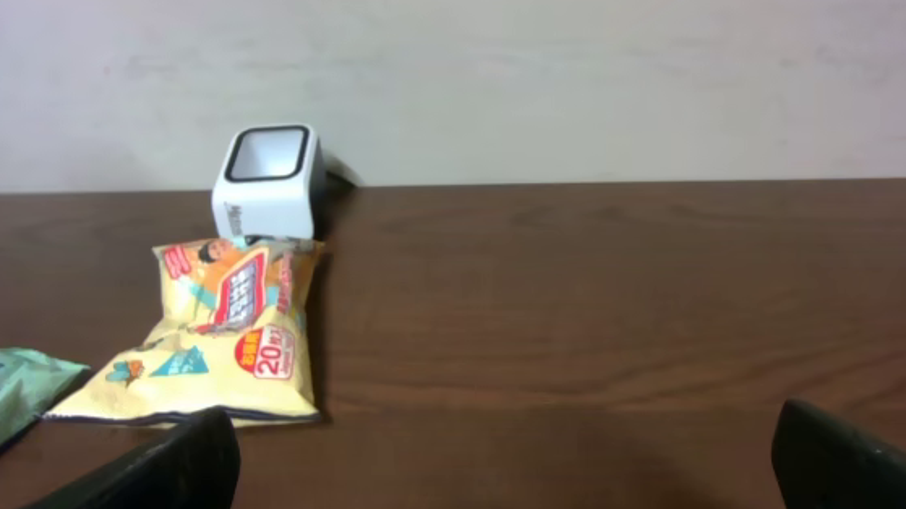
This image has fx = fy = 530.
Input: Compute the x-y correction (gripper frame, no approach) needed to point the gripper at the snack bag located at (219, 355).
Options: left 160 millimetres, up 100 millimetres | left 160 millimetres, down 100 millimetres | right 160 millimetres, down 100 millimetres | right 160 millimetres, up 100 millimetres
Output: left 160 millimetres, down 100 millimetres
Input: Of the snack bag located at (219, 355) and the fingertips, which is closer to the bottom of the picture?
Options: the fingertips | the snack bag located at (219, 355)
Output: the fingertips
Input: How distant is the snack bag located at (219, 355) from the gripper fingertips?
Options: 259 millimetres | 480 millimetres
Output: 259 millimetres
